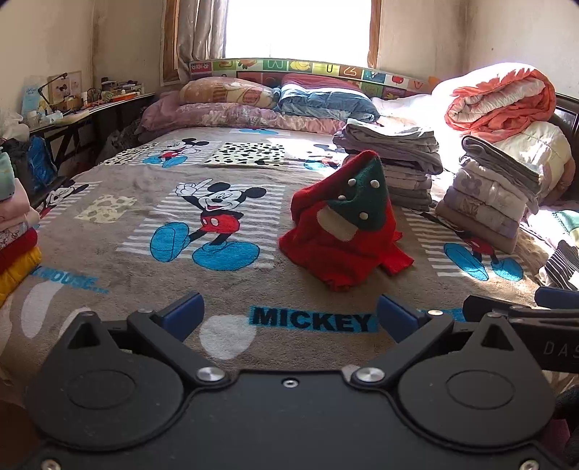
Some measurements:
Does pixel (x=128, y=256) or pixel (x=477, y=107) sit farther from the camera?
pixel (x=477, y=107)
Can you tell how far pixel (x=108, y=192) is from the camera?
63.0 centimetres
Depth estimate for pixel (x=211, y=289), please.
37.7 centimetres
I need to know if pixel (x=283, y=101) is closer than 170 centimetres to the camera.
yes
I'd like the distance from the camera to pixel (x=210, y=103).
135.4 centimetres
